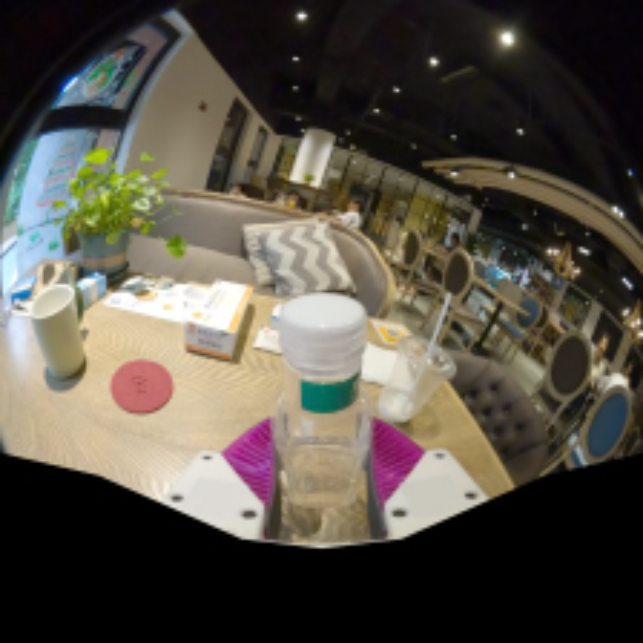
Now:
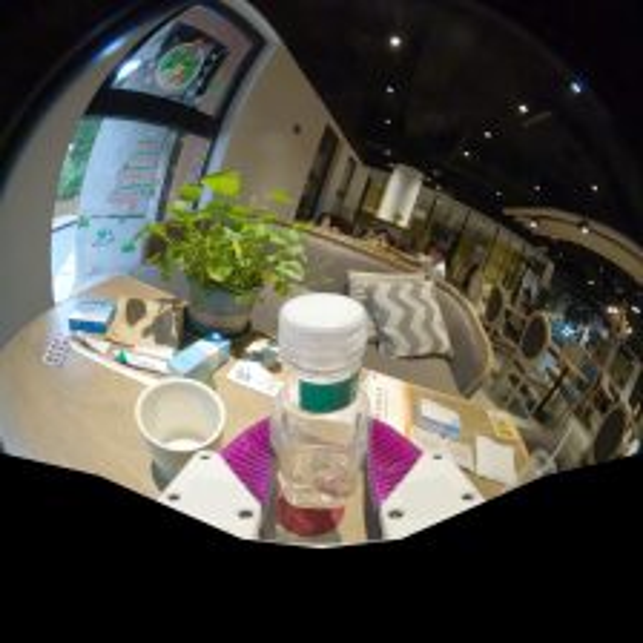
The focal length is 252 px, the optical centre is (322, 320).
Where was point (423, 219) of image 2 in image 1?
[337, 179]
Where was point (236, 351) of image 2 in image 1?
[114, 287]
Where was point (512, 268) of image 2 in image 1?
[435, 218]
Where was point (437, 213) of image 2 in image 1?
[352, 172]
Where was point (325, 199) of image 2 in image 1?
[236, 170]
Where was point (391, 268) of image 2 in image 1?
[286, 217]
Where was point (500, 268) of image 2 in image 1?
[422, 219]
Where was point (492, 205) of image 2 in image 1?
[411, 160]
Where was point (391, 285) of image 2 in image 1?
[283, 231]
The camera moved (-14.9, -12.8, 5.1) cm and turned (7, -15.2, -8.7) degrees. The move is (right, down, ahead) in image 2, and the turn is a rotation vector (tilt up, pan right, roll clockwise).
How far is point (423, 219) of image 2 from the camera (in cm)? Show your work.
In image 1: (337, 179)
Lens distortion: too large to triangulate
Estimated depth ≈ 537.3 cm
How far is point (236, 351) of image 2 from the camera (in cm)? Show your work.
In image 1: (114, 287)
Lens distortion: too large to triangulate
Estimated depth ≈ 43.5 cm
